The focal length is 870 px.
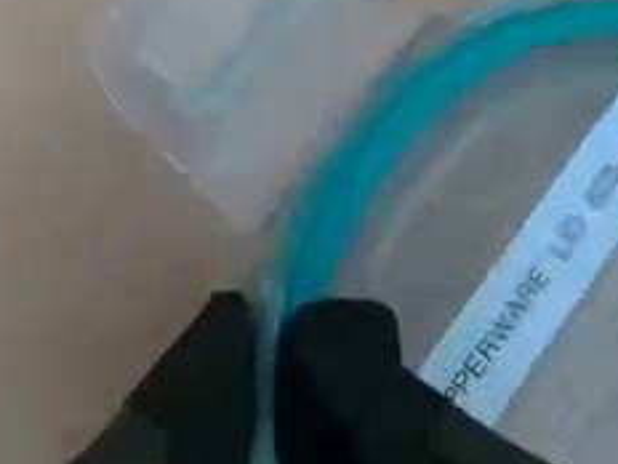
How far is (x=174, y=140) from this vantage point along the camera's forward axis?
0.379 ft

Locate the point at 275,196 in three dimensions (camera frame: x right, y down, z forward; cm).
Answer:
(-0.5, -0.5, 11.9)

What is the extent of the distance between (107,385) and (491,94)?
0.209ft

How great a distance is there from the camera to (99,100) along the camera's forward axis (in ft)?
0.369

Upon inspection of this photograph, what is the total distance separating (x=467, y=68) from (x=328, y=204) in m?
0.025

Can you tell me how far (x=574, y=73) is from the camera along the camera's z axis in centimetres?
12.1

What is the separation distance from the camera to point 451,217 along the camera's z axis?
118 millimetres

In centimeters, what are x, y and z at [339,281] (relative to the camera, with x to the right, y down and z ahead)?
(0.3, 0.6, 11.4)

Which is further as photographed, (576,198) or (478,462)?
(576,198)

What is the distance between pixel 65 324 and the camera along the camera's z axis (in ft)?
0.366

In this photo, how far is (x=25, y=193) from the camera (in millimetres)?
110

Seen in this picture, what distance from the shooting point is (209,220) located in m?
0.117

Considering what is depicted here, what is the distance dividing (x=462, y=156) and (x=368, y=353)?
0.126ft

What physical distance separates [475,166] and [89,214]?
0.169 feet

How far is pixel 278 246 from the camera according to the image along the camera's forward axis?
0.389 ft

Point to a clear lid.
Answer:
[616,238]

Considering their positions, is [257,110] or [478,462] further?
[257,110]

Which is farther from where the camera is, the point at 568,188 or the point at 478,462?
the point at 568,188
